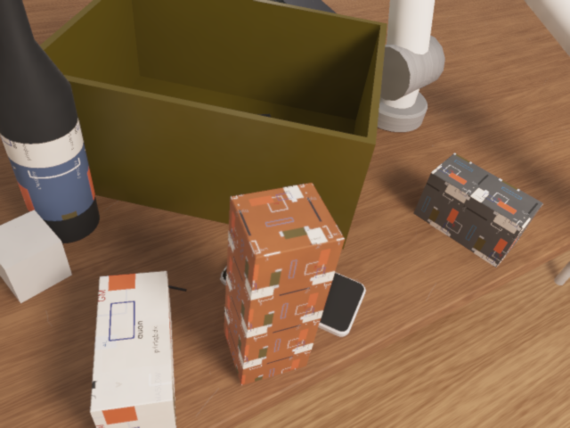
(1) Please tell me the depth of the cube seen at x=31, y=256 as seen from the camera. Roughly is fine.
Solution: 20 inches.
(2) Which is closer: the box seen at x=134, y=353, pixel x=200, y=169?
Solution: The box seen at x=134, y=353.
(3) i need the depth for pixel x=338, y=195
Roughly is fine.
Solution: 23 inches.
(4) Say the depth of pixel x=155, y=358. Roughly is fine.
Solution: 17 inches.
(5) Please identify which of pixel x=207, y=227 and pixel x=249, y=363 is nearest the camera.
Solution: Pixel x=249, y=363.
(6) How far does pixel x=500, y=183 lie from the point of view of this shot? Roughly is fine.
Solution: 25 inches.
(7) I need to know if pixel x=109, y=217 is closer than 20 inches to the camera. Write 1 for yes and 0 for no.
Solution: 0
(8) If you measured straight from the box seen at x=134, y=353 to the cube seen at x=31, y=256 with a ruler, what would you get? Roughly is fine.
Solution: 7 inches.
